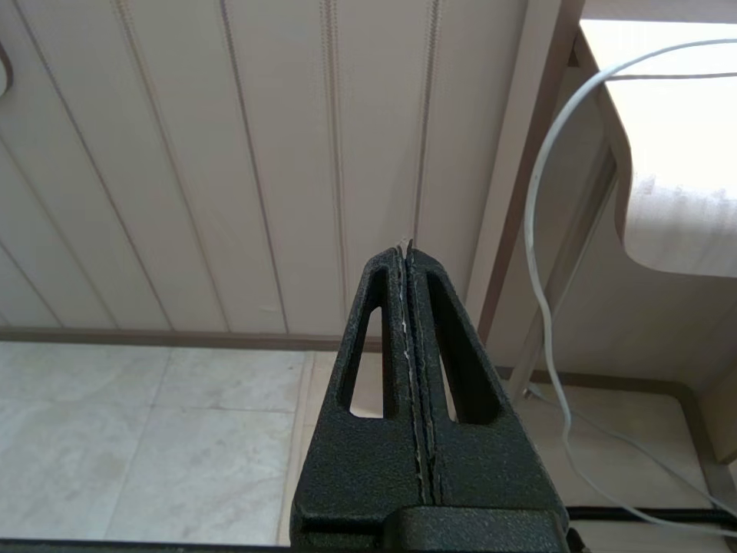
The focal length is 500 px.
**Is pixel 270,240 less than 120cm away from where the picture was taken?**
yes

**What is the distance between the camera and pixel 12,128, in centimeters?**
approximately 68.4cm

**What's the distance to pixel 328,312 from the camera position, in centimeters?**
approximately 94.7cm

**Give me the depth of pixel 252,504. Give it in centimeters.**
approximately 80.0cm

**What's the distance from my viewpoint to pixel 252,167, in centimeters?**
approximately 72.1cm

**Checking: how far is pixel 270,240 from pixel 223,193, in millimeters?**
approximately 109mm

